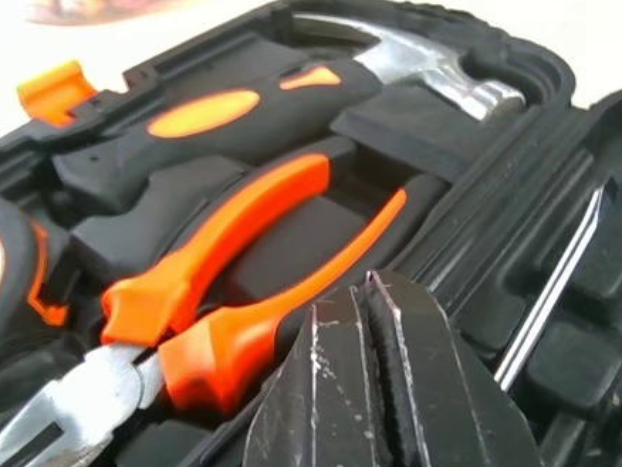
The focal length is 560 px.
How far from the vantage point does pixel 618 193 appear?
0.544ft

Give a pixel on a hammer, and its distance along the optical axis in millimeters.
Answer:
[428,66], 209 millimeters

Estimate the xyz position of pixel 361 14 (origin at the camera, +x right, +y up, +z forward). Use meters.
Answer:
(0.021, 0.090, 0.236)

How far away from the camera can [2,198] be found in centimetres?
17.8

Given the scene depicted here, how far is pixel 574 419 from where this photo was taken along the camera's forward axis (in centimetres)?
11.7

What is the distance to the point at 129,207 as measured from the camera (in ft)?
0.55

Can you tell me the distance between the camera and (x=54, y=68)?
23.6 centimetres

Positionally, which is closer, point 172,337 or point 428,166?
point 172,337

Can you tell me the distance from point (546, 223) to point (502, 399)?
98 millimetres

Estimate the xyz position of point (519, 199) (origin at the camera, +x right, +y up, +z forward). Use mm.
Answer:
(56, 9, 151)

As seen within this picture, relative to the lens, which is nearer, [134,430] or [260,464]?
[260,464]

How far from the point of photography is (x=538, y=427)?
0.12 metres

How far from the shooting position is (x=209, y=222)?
150 mm

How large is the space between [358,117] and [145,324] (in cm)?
10.1

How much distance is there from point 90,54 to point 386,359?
11.17 inches

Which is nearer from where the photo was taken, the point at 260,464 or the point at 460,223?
the point at 260,464

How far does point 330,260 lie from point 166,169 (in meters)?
0.07

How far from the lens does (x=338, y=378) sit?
6.3 centimetres
